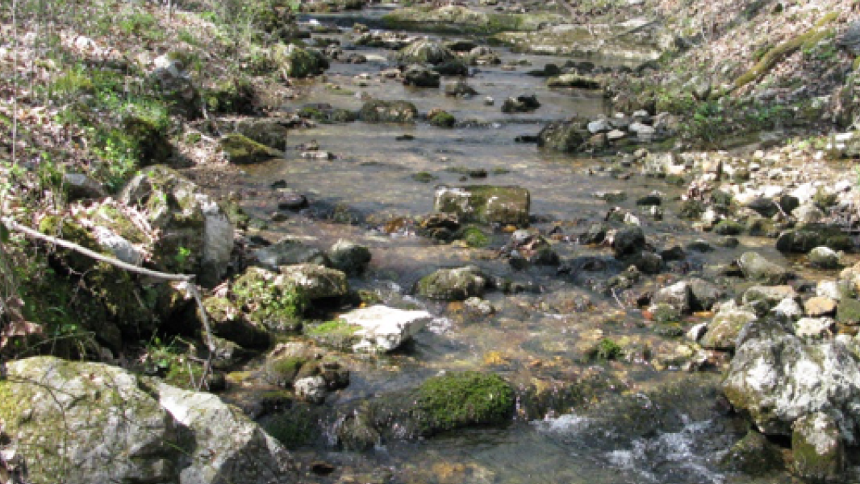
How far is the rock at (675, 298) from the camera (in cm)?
807.0
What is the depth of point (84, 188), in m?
6.707
